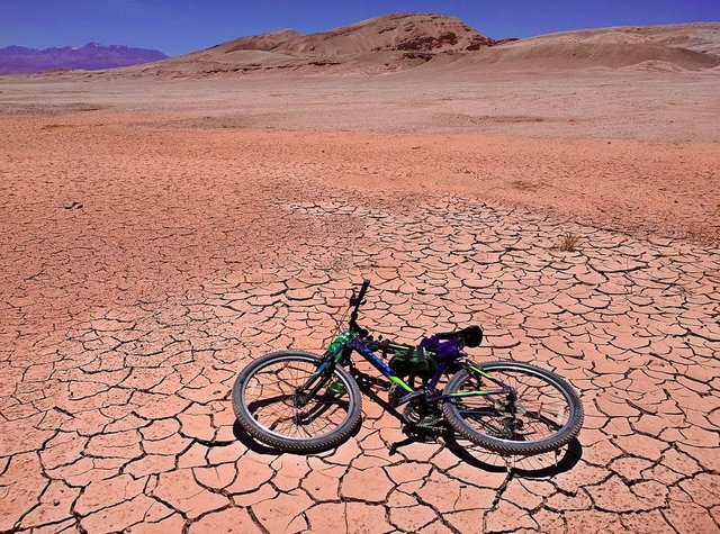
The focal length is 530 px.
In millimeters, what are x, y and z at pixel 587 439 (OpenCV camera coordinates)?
(1351, 1021, 3160)

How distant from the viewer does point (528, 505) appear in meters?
2.70

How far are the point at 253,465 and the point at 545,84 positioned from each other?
37.8m

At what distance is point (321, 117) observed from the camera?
1995 cm

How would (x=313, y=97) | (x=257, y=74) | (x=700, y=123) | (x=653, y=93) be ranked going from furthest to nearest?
(x=257, y=74)
(x=313, y=97)
(x=653, y=93)
(x=700, y=123)

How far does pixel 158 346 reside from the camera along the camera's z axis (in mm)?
4199

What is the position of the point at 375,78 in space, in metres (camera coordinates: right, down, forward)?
(1.55, -19.35, 54.53)

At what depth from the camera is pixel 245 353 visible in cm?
410

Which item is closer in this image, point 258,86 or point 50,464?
point 50,464

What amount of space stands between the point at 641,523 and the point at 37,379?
3.85 meters

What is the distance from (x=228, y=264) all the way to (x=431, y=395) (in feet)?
11.1

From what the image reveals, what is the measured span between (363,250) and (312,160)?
541cm

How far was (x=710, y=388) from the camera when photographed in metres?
3.63

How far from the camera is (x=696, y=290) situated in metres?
5.09

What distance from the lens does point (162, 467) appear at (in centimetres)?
297

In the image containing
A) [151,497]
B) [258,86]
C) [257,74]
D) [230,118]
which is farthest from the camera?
[257,74]

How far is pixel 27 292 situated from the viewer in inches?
202

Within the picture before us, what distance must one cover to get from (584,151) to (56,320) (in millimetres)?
11034

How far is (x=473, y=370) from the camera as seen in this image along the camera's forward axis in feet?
10.5

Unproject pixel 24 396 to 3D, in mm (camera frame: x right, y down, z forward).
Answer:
(-2247, 866, 3564)

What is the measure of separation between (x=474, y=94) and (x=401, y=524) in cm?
3010

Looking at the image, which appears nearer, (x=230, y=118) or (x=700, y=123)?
(x=700, y=123)

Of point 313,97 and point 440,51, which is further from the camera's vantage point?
point 440,51
